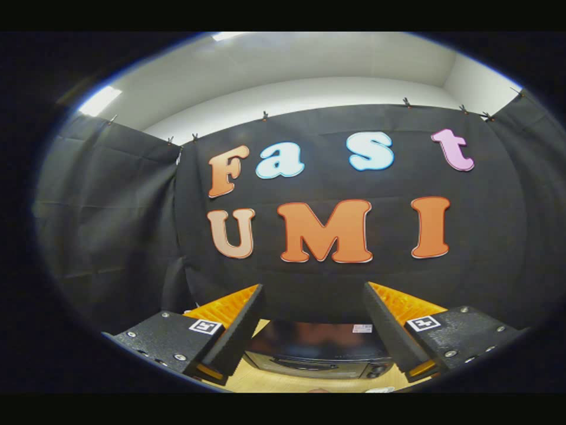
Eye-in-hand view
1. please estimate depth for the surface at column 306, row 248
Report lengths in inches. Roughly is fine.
The camera is 31in from the surface at column 306, row 248.
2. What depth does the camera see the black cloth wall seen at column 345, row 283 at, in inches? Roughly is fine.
Around 28in.
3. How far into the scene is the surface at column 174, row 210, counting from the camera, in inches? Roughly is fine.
About 47in.
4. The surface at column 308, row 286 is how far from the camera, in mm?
About 775mm from the camera.
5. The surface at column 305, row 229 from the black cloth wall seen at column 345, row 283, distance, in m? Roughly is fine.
0.31m
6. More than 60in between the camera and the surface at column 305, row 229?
No
